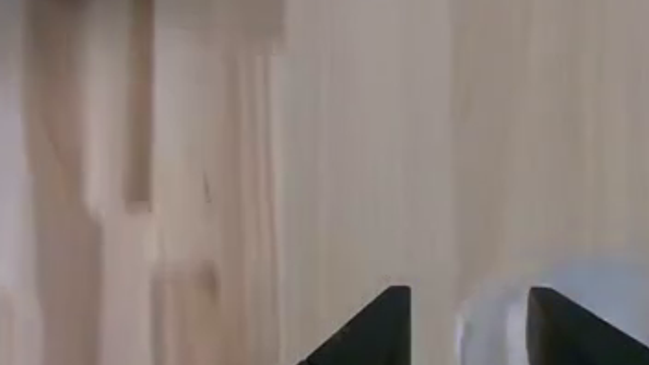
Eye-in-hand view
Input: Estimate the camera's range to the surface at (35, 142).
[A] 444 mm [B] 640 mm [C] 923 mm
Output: [A]
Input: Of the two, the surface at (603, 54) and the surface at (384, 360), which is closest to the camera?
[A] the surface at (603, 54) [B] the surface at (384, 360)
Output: [B]
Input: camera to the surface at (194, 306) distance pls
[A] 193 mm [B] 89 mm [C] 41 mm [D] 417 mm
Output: [D]
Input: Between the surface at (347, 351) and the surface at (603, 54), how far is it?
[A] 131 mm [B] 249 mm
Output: [B]
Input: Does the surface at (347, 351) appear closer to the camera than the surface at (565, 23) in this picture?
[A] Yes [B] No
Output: [A]
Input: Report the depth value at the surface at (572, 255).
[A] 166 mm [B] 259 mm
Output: [B]
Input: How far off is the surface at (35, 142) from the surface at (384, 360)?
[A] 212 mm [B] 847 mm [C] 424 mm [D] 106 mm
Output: [C]
